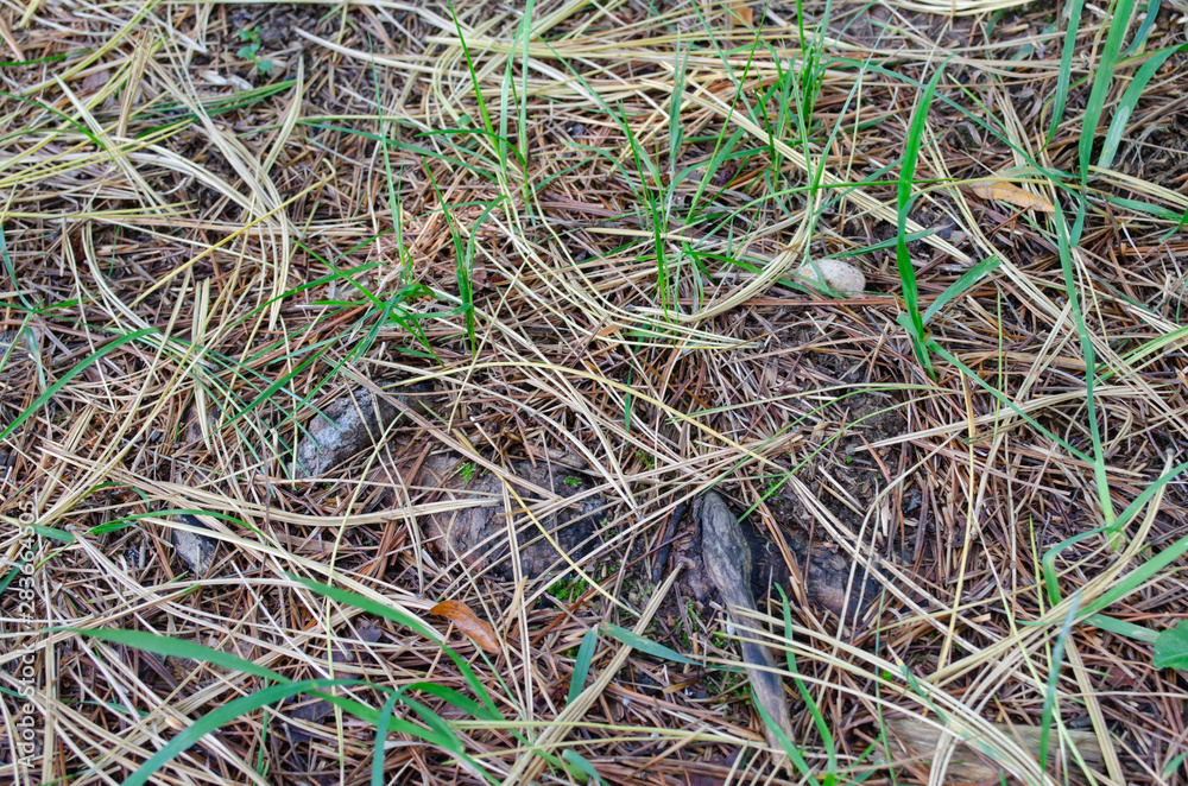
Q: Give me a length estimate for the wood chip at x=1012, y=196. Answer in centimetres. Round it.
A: 4 cm
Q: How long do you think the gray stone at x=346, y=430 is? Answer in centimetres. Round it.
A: 7 cm
